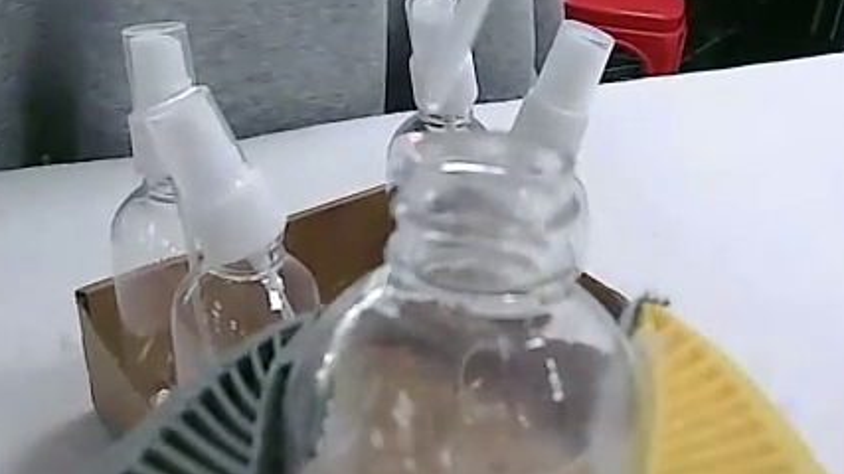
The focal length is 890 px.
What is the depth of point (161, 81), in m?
0.256
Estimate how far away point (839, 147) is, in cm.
57.0
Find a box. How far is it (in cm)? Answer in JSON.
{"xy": [337, 239], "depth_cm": 36.8}
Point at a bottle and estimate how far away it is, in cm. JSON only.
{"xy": [463, 423], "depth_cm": 9.5}
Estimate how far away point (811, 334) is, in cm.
39.7
